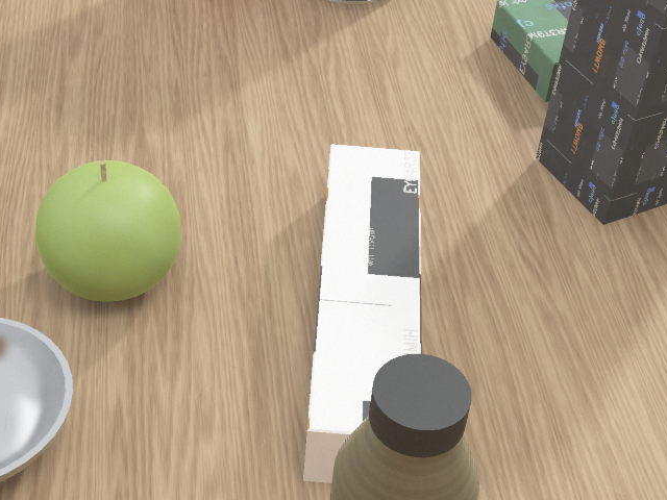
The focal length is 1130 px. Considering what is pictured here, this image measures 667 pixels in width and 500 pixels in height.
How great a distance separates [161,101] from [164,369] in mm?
212

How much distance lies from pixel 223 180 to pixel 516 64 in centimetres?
22.0

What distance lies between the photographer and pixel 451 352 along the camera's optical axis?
54.2 centimetres

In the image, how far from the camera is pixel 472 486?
1.182 feet

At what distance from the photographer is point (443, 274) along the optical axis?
1.909 ft

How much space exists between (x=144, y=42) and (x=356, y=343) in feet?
1.033

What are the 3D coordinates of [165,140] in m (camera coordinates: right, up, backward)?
(-0.097, 0.063, -0.649)

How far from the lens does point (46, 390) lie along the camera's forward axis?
1.620ft

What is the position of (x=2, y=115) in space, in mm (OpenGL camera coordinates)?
(-192, 78, -656)

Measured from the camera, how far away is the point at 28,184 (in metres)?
0.612

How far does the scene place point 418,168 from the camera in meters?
0.588

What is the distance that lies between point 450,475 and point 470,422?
0.165m

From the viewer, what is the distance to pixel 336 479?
1.196ft

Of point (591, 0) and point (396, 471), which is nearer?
point (396, 471)

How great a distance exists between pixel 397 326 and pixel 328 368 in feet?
0.132

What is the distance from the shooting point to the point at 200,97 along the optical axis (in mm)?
682

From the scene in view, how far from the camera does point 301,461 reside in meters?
0.489

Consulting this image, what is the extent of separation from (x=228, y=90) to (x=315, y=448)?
0.959ft

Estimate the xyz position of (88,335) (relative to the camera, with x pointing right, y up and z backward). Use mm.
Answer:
(-116, -41, -534)
